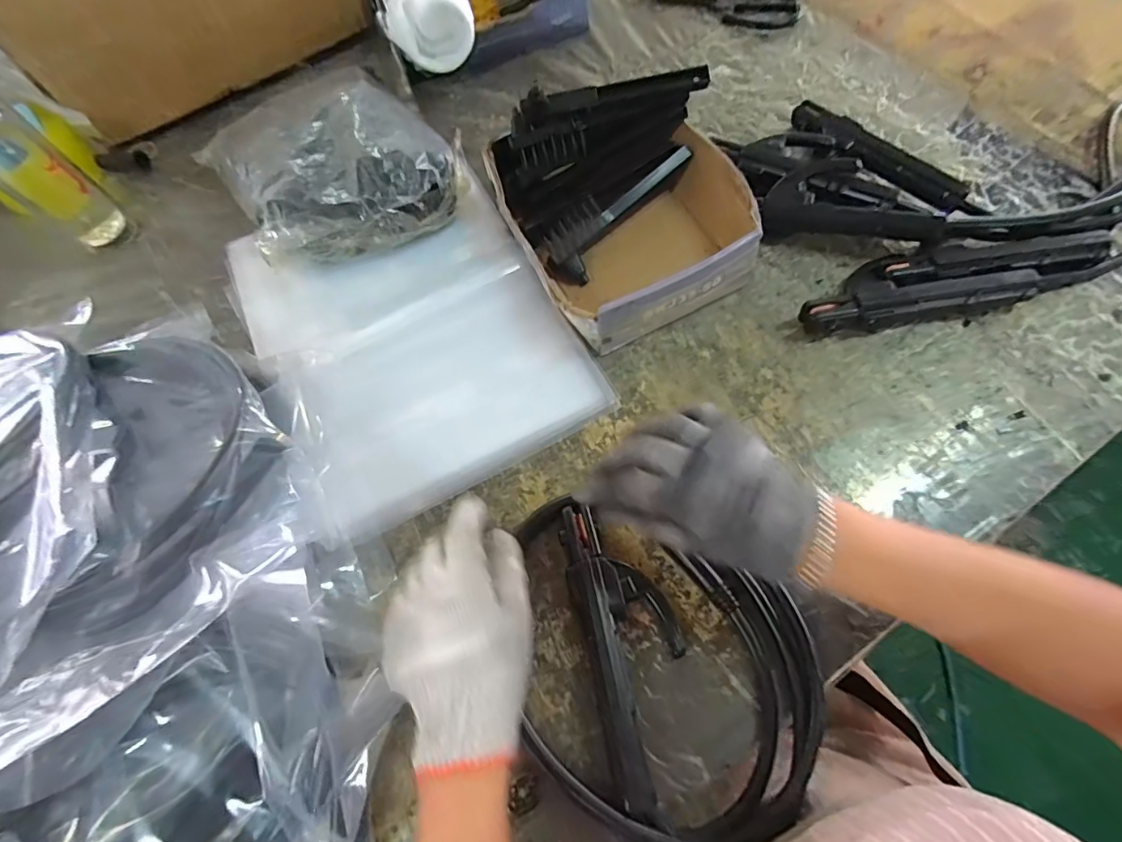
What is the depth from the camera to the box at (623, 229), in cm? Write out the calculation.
Opposite edges: (537, 86), (630, 343)
True span parallel to the image plane ≈ 25.6 cm
Span in the image = √((630 - 537)² + (343 - 86)²) = 273 px
Focal length ≈ 520 px
Distance = focal length · true span / span in the image = 520 · 25.6 / 273 = 48.8 cm
